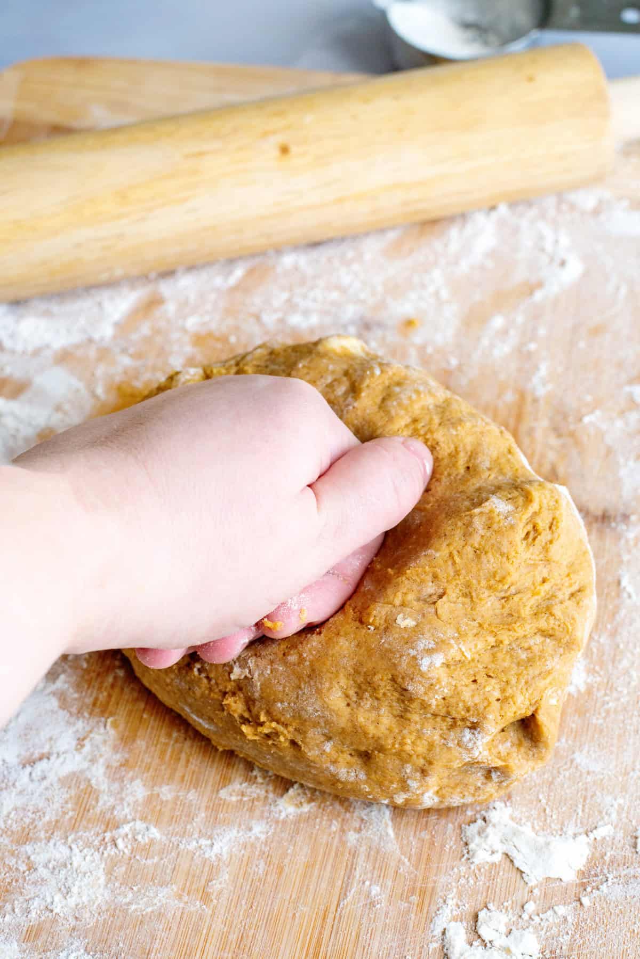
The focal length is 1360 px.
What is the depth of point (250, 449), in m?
0.493
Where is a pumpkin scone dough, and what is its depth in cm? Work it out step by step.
Position in the image: (410, 613)
Opposite edges: (368, 797), (461, 402)
Size in pixels = sqrt((461 - 368)**2 + (797 - 402)**2) = 406 px
True size ~ 16.0 cm
Distance = focal length * true size / size in pixels = 1360 * 16.0 / 406 = 53.6 cm
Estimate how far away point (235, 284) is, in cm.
73.1
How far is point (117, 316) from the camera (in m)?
0.721
